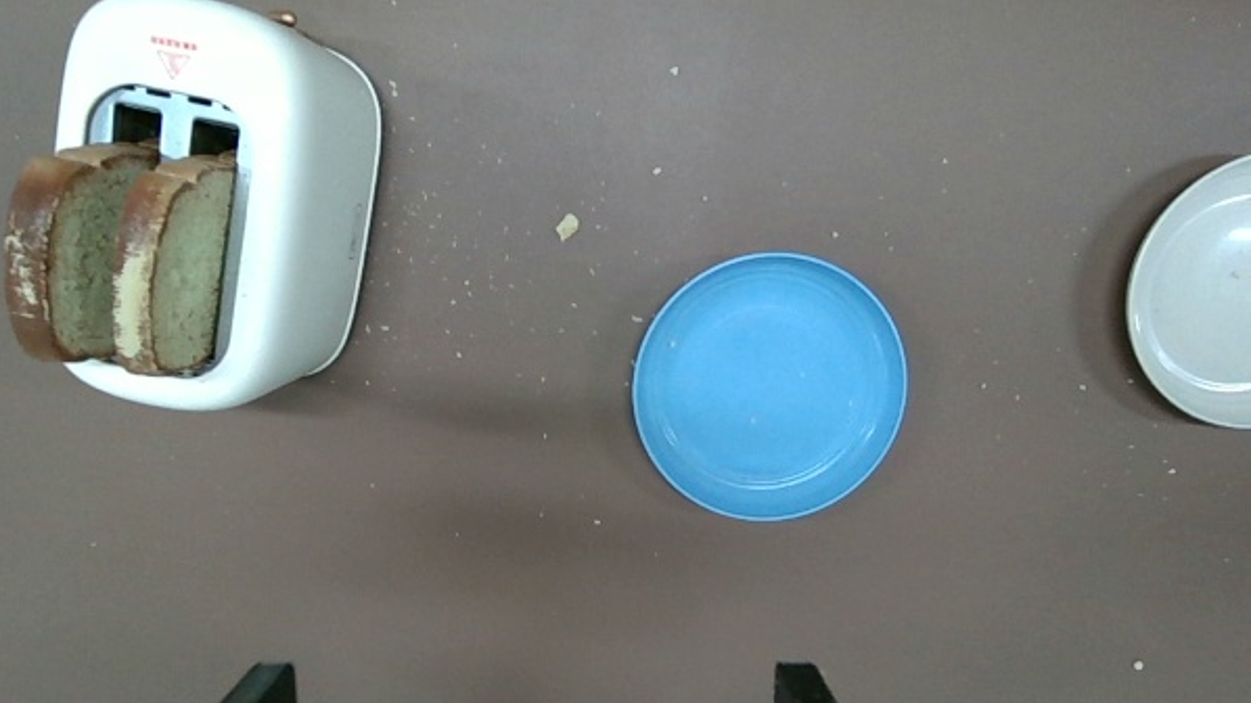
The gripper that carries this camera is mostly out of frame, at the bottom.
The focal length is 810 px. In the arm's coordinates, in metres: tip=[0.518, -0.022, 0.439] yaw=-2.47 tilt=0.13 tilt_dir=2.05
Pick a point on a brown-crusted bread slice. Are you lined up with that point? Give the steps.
Brown-crusted bread slice: pixel (67, 197)
Spot straight below the gripper: (588, 326)
Gap right in the picture ≈ -0.229 m
Gap up in the picture ≈ 0.100 m
Picture right, in the arm's axes = (cos(yaw), sin(yaw)) = (cos(-2.47), sin(-2.47)) = (-0.783, -0.622)
Picture up, in the arm's axes = (-sin(yaw), cos(yaw)) = (0.622, -0.783)
Move = gap right × picture right + gap up × picture up = -0.229 × (-0.783, -0.622) + 0.100 × (0.622, -0.783) = (0.242, 0.064) m
New position = tip + move = (0.518, -0.022) + (0.242, 0.064) = (0.760, 0.042) m
Distance to move = √(0.242² + 0.064²) = 0.250 m
Lined up (within 0.02 m)? 0.250 ≥ 0.02, so no
